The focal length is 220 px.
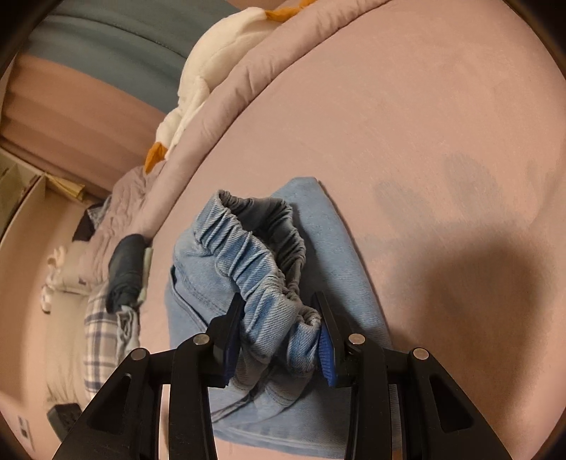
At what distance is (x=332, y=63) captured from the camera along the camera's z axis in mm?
229

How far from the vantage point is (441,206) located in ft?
0.303

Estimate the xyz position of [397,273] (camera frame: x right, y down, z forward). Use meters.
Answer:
(0.059, 0.016, 0.101)

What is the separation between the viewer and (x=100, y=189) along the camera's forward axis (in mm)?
1211

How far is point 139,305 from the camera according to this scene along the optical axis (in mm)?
527

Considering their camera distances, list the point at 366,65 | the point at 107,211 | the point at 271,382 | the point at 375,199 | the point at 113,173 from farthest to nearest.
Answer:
the point at 113,173 → the point at 107,211 → the point at 366,65 → the point at 375,199 → the point at 271,382

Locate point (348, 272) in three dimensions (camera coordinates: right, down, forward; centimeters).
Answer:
(3.6, 1.7, 11.4)

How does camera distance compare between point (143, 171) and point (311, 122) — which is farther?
point (143, 171)

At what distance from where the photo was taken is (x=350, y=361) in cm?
6.8

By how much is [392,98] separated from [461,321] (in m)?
0.173

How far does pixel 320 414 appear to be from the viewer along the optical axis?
8.6 centimetres

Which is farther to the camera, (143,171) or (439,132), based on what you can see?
(143,171)

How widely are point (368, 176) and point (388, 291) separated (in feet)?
0.256

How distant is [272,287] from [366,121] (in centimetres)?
15.3

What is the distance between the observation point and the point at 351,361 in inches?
2.67

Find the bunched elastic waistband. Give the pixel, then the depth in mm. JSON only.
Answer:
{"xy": [268, 282], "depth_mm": 94}

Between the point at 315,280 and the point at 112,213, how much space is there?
50.16 inches

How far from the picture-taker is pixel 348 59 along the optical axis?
0.673 feet
